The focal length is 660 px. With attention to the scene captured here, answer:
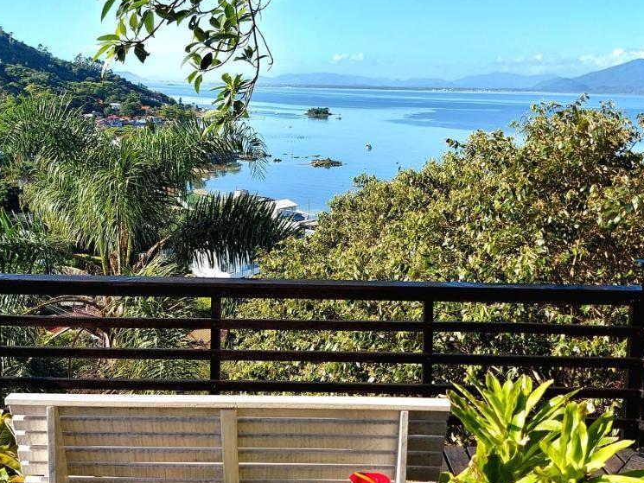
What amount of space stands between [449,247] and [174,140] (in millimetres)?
5317

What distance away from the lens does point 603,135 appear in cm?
523

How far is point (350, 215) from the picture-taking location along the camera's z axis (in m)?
9.69

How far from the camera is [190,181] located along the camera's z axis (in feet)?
33.3

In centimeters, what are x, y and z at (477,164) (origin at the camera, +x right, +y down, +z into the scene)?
(150, -75, 631)

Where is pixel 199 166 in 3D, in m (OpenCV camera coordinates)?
(-1.92, -1.18, 10.16)

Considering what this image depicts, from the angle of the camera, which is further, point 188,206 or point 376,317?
point 188,206

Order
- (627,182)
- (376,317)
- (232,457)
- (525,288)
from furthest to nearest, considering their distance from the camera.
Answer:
1. (376,317)
2. (627,182)
3. (525,288)
4. (232,457)

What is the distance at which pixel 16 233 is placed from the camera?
8.38m

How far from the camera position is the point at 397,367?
5297mm

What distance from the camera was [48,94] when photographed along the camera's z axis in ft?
33.6

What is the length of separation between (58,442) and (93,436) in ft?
0.33

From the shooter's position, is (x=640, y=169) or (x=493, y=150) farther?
(x=493, y=150)

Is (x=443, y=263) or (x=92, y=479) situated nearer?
(x=92, y=479)

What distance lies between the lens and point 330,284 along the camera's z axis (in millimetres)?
2841

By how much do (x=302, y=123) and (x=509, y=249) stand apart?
219 feet

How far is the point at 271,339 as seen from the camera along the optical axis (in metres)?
6.77

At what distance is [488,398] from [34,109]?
903 centimetres

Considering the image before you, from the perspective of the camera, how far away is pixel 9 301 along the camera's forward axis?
7951 millimetres

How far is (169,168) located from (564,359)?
7618mm

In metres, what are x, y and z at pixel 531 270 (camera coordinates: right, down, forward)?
(1.55, 0.21, 4.88)

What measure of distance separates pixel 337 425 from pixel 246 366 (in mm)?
5085

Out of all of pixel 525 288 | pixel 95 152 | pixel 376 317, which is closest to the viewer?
pixel 525 288
